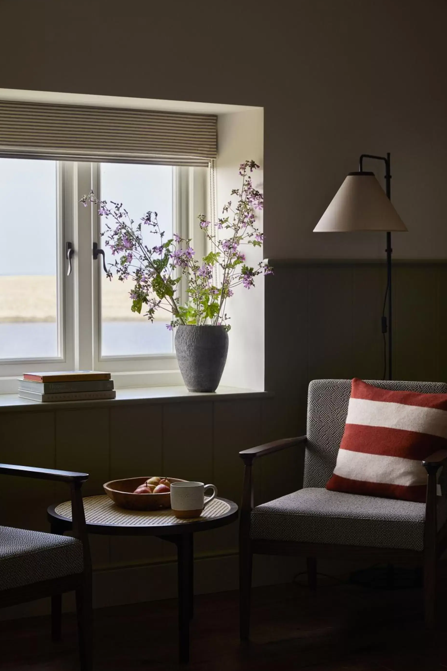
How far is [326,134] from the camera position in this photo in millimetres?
3490

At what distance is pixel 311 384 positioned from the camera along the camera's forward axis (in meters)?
3.28

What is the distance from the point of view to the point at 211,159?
3652 millimetres

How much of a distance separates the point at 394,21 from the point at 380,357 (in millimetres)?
1389

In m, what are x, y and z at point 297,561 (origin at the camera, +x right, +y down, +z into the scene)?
(0.30, 0.91, 3.50)

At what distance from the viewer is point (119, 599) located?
3204mm

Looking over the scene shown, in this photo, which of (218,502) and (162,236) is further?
(162,236)

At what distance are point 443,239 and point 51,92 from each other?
172 cm

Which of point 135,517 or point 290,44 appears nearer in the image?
point 135,517

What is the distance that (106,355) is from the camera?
3.59 metres

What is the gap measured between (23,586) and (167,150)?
190cm

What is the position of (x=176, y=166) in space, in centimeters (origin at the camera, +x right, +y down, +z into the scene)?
(-20, -71, 365)

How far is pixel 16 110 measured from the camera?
10.8 ft

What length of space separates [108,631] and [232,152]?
191 centimetres

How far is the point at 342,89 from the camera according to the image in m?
3.51

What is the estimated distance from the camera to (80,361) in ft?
11.6

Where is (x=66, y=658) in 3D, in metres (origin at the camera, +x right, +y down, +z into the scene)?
(-0.49, 1.00, 2.69)

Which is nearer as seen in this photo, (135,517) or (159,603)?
(135,517)

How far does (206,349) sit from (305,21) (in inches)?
53.4

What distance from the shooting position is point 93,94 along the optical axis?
10.4 feet

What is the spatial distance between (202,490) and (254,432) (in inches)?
32.4
